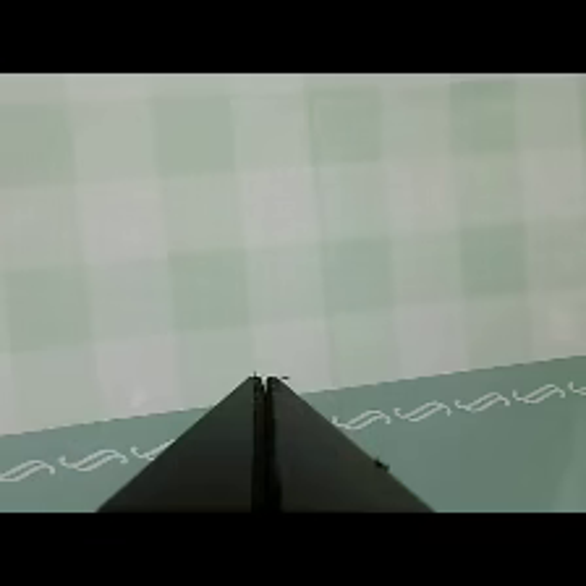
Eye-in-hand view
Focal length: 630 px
the spot at (x=278, y=163) camera depth: 324 millimetres
camera-to-spot at (x=43, y=385) distance: 307 millimetres
camera-to-spot at (x=495, y=296) distance: 348 millimetres
the spot at (x=477, y=349) camera distance: 347 millimetres
range to the spot at (x=438, y=378): 344 millimetres
straight-line distance the spot at (x=24, y=461) to the spot at (x=438, y=378): 218 millimetres
